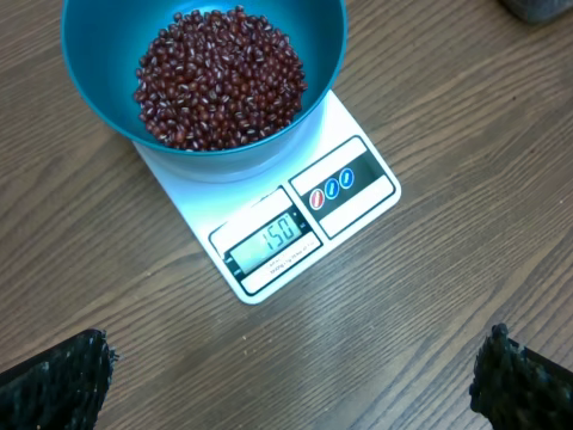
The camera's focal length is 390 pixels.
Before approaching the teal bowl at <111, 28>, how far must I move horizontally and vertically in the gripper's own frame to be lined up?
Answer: The sideways and vertical offset from the gripper's axis to the teal bowl at <111, 28> is 0.127 m left and 0.072 m up.
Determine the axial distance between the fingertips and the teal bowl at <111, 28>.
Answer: 0.218 m along the approach axis.
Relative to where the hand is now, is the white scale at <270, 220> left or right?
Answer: I'm going with left.
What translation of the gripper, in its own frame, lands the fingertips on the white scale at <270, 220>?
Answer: It's 0.022 m left, 0.060 m down and 0.191 m forward.
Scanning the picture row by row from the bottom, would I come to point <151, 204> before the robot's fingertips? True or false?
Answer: False.
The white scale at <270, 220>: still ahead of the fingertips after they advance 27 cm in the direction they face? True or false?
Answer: False
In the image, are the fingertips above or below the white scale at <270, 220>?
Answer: In the image, the fingertips are below the white scale at <270, 220>.
